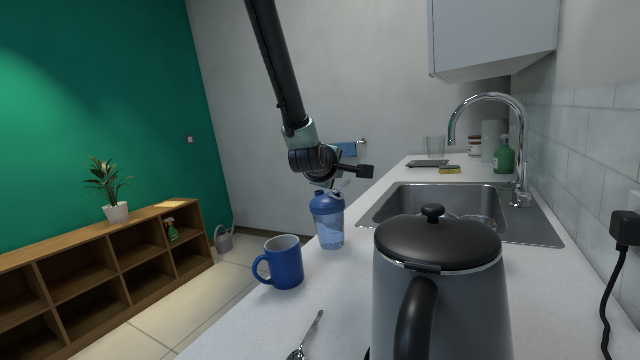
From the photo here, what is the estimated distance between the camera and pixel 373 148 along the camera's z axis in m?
2.06

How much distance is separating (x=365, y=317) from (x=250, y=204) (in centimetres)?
270.5

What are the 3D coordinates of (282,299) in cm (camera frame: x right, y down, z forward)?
(-7.7, 24.5, 51.8)

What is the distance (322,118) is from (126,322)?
7.182ft

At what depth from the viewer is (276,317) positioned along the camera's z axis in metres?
0.47

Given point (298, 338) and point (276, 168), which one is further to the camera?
point (276, 168)

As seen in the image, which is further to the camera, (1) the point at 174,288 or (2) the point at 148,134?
(2) the point at 148,134

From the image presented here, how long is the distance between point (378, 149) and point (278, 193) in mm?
1209

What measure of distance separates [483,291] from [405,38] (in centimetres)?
192.4

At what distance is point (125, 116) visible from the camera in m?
2.21

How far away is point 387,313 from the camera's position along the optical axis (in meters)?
0.25

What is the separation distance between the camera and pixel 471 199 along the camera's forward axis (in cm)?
106.8

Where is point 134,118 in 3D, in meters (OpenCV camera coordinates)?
(-1.669, -0.553, 2.269)

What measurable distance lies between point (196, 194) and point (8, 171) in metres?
1.34

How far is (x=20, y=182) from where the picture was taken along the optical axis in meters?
1.70

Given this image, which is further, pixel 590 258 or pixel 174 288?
pixel 174 288

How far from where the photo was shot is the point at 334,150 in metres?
0.44

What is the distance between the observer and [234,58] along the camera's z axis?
2.53 meters

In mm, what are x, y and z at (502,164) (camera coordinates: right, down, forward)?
(820, -70, 1133)

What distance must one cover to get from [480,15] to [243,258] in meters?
2.56

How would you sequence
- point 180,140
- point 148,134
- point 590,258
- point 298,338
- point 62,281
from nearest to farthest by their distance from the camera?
point 298,338 < point 590,258 < point 62,281 < point 148,134 < point 180,140

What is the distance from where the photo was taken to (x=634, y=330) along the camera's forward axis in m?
0.36

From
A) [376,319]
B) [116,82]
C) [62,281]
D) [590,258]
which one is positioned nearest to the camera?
[376,319]
